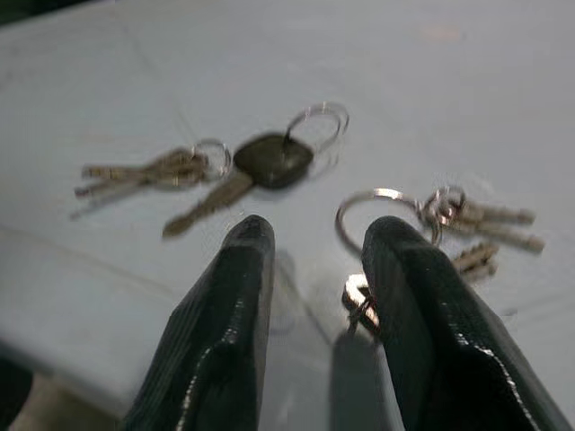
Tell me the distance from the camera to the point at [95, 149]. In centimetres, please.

18.5 cm

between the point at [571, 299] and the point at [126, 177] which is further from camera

the point at [126, 177]

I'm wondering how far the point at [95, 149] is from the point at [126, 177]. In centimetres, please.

3.3 cm

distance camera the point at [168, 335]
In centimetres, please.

6.3 cm

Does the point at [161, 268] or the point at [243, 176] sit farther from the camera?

the point at [243, 176]

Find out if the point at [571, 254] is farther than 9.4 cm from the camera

yes

